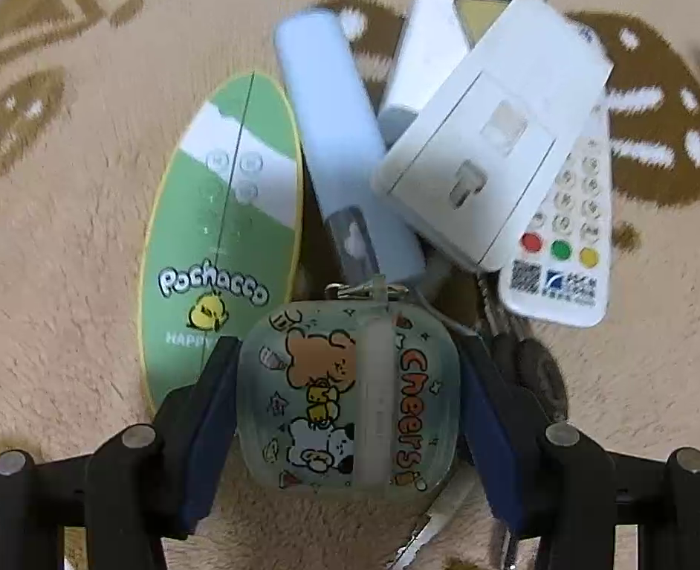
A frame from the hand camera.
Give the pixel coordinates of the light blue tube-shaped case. (341, 145)
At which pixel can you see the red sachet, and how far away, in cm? no red sachet visible
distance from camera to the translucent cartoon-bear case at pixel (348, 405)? 10.5 centimetres
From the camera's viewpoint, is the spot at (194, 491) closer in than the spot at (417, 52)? yes
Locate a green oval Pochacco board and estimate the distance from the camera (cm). (223, 225), 15.8 centimetres
